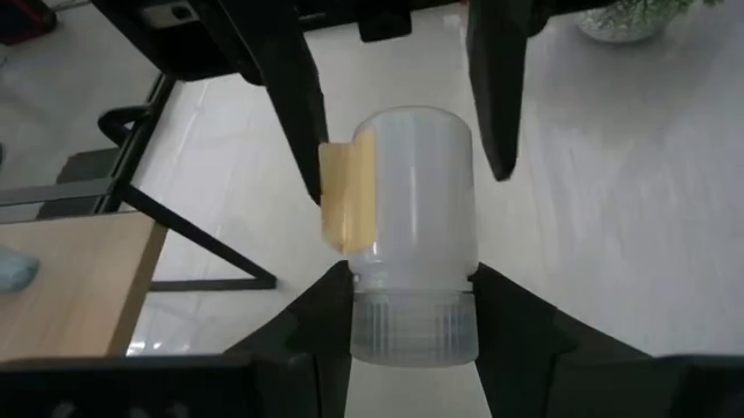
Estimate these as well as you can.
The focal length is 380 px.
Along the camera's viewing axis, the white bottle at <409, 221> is 8.2 cm out.
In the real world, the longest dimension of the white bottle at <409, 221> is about 5.7 cm.
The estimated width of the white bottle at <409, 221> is 3.7 cm.
